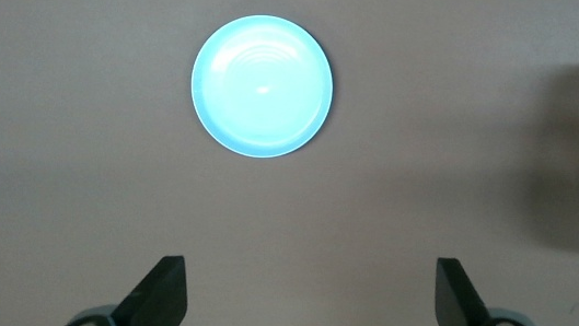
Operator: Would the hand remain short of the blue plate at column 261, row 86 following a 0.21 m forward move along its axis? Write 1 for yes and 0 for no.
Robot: 1
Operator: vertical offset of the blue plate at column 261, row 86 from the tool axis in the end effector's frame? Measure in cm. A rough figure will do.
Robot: up: 7 cm
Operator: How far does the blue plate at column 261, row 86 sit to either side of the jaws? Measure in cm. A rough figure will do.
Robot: left: 9 cm
